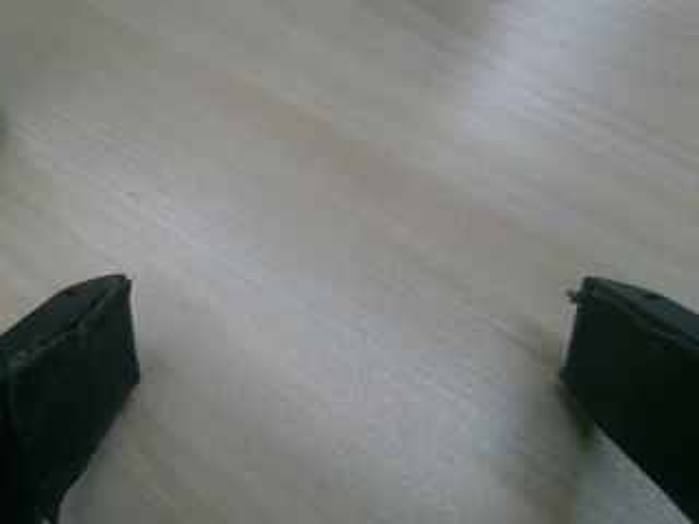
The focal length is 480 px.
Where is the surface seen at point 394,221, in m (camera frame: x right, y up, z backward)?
(0.011, 0.010, -0.119)

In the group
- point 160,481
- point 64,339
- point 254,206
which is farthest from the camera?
point 254,206

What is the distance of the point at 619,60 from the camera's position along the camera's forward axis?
15.2 cm

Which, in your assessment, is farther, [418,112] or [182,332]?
[418,112]

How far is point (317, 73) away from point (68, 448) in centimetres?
11.7

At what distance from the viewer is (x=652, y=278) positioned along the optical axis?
0.385 feet

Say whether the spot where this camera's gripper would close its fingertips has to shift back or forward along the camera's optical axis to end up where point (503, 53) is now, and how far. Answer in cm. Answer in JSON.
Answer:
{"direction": "forward", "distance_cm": 3.7}

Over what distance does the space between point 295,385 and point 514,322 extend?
0.050 metres

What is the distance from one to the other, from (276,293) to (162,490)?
0.149 ft

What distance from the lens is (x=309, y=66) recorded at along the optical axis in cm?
14.1

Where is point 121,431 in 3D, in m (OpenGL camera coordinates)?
(-0.046, -0.034, -0.091)

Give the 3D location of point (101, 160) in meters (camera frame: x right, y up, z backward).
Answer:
(-0.066, 0.027, -0.120)

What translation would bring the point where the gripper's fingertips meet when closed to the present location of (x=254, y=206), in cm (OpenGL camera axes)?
(-2.2, 2.0, -0.5)

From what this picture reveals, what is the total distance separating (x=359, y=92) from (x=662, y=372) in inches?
4.03

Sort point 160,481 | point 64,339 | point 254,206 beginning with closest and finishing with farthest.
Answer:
point 64,339 → point 160,481 → point 254,206

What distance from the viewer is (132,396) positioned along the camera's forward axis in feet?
0.307

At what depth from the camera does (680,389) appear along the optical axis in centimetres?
6.6

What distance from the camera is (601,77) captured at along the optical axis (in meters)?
0.148

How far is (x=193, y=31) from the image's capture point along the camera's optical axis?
0.145 m

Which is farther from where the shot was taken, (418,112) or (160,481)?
(418,112)

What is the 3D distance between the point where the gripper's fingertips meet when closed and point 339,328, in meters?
0.011

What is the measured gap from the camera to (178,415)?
0.093 meters

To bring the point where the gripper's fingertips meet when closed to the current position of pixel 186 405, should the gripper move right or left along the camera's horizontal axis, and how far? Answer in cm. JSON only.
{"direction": "left", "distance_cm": 3.1}

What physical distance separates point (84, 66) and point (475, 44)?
0.119m

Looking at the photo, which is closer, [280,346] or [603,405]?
[603,405]

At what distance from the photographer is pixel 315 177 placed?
123mm

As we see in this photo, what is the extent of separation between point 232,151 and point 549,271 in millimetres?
84
